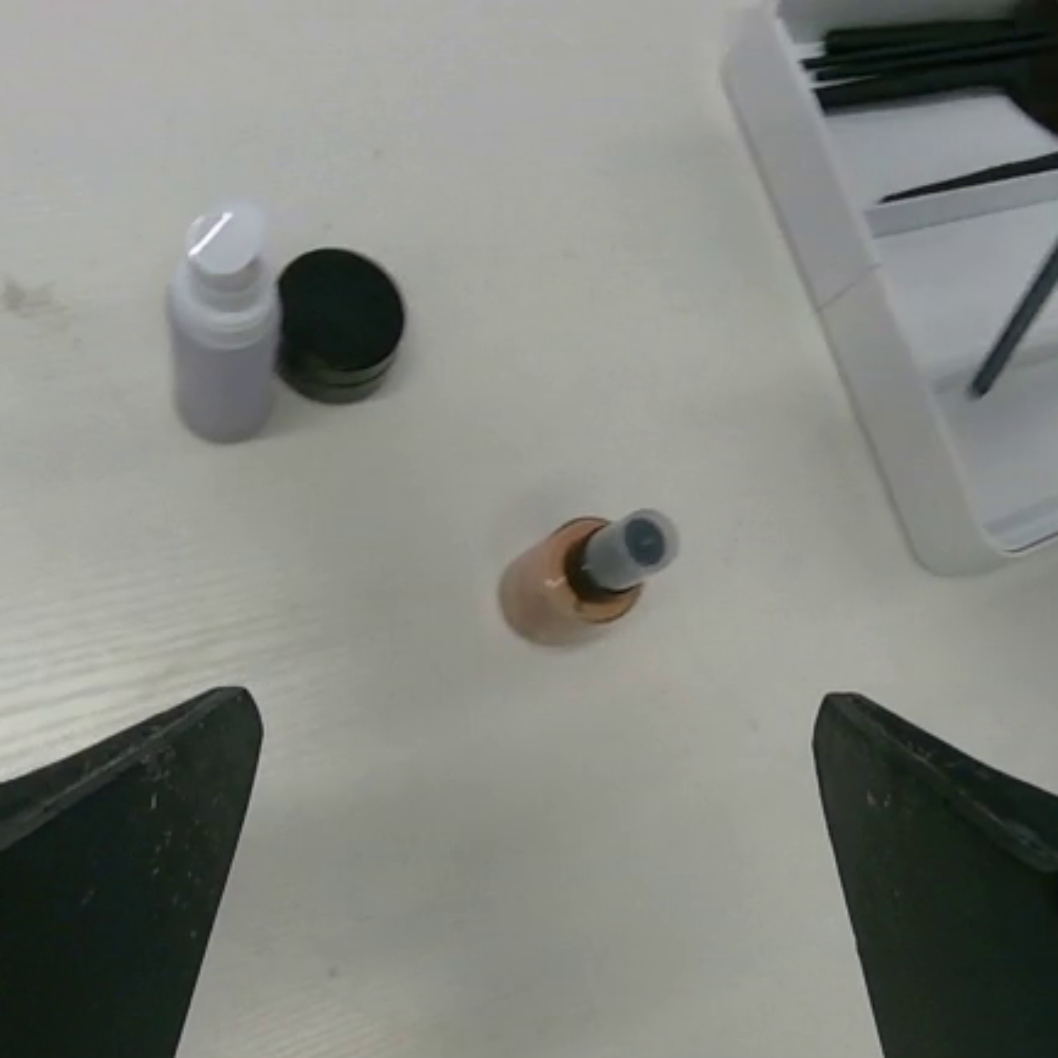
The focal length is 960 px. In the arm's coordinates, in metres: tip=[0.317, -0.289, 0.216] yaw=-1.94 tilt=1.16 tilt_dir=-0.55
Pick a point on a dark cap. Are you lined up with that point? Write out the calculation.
Dark cap: at (345, 316)
Where the gripper would land if lowered straight down: (339, 779)
Gap right in the picture ≈ -0.013 m
Gap up in the picture ≈ 0.152 m
Picture right, in the arm's axes = (cos(yaw), sin(yaw)) = (cos(-1.94), sin(-1.94)) = (-0.361, -0.933)
Picture up, in the arm's axes = (-sin(yaw), cos(yaw)) = (0.933, -0.361)
Move = gap right · picture right + gap up · picture up = -0.013 · (-0.361, -0.933) + 0.152 · (0.933, -0.361) = (0.147, -0.043) m
Target = tip + move = (0.317, -0.289) + (0.147, -0.043) = (0.464, -0.332) m
Distance to move = √(0.147² + (-0.043)²) = 0.153 m
Lined up (within 0.02 m)? 0.153 ≥ 0.02, so no
